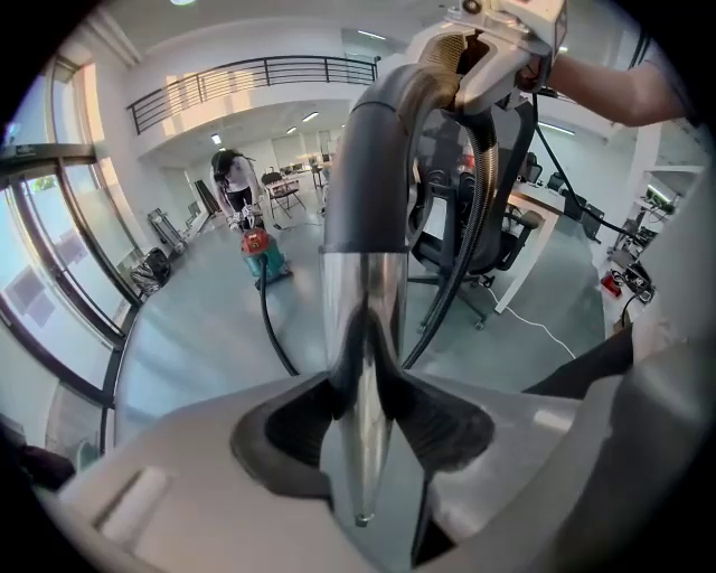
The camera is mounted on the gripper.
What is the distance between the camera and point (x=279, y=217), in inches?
103.4 in
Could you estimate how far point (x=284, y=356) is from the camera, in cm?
85.8 cm
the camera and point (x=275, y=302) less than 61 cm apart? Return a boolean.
False
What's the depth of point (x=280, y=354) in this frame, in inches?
33.8 in
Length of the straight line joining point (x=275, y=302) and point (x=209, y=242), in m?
2.660 m
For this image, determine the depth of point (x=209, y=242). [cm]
244.4 cm
